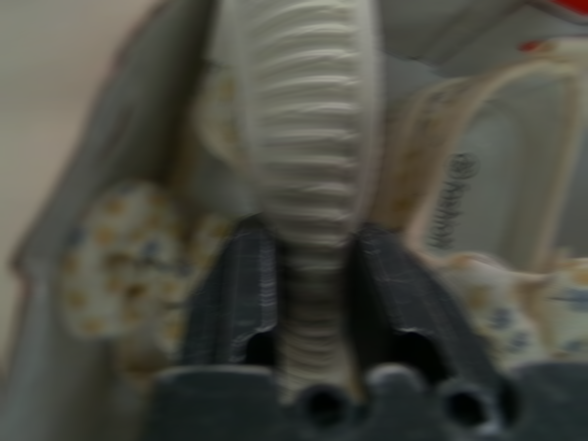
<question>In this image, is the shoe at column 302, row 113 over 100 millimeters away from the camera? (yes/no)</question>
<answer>No.</answer>
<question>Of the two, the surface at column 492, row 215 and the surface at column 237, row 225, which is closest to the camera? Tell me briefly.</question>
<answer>That would be the surface at column 237, row 225.</answer>
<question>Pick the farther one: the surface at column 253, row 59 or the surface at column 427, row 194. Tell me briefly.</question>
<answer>Probably the surface at column 427, row 194.</answer>
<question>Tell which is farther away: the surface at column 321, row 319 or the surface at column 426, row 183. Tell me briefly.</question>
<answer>Farther: the surface at column 426, row 183</answer>
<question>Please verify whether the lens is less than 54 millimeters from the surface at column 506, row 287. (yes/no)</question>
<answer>No.</answer>
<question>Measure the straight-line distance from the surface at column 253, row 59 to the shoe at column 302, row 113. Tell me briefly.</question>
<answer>Best guess: 14 millimeters.</answer>
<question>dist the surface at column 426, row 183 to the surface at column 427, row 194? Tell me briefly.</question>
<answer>Roughly 3 millimeters in a straight line.</answer>
